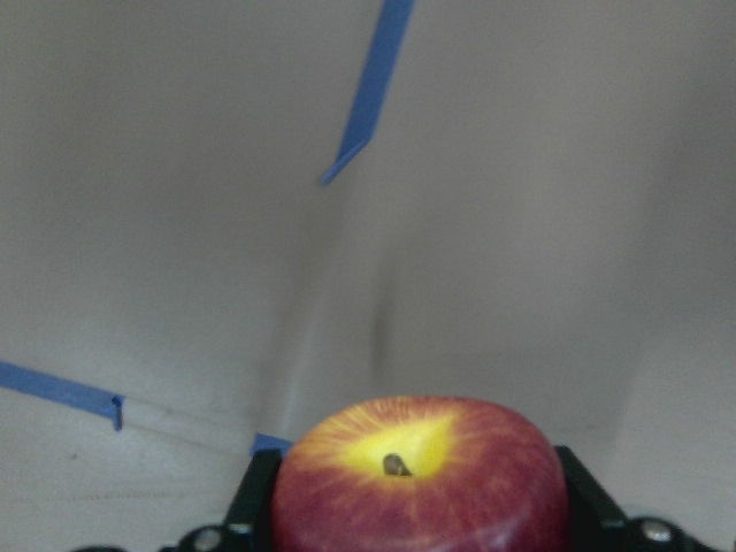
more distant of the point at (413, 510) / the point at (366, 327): The point at (366, 327).
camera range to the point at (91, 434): 20.0 centimeters.
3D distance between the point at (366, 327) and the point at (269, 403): 4.6 centimeters.
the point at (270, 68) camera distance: 17.8 centimeters.
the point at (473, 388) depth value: 19.3 centimeters.
